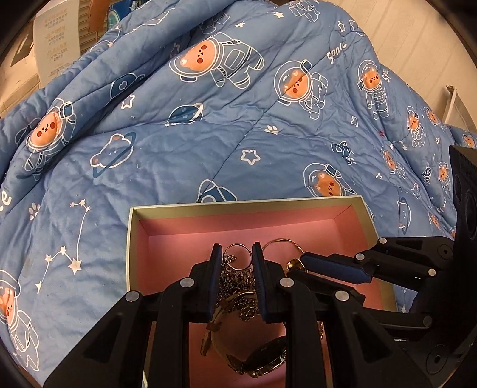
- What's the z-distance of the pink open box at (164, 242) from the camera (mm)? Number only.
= 140
